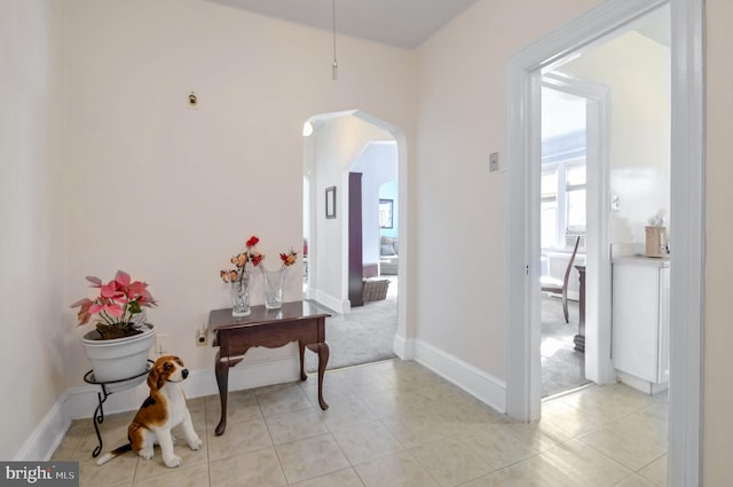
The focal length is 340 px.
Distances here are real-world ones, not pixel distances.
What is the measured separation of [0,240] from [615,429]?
312 cm

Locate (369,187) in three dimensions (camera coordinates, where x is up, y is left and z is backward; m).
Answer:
(0.93, -0.05, -5.70)

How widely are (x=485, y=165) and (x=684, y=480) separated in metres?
1.78

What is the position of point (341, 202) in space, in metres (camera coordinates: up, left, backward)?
(0.57, 0.34, -4.77)

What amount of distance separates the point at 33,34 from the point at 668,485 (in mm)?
3450

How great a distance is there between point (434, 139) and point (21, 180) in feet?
8.26

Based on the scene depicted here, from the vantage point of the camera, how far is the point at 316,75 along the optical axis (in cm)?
265

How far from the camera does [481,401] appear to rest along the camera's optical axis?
7.42 ft

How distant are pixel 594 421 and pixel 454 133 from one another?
82.0 inches

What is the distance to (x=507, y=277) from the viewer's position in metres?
2.10

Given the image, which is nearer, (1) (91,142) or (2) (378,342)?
(1) (91,142)

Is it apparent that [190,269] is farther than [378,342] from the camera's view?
No

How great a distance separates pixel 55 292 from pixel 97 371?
22.0 inches

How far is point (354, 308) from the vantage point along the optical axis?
4957 millimetres

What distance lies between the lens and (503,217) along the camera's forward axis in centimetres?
214

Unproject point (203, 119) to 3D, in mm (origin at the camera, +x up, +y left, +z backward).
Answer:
(845, 1114, -2338)

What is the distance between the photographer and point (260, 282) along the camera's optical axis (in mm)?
2496

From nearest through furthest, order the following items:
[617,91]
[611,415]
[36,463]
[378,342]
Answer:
1. [36,463]
2. [611,415]
3. [617,91]
4. [378,342]

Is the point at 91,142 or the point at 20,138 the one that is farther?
the point at 91,142

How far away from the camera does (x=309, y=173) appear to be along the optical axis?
5.86m

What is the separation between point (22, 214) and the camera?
60.7 inches

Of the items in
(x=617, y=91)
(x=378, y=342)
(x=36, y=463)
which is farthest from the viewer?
(x=378, y=342)

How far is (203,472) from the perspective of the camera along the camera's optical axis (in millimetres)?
1594
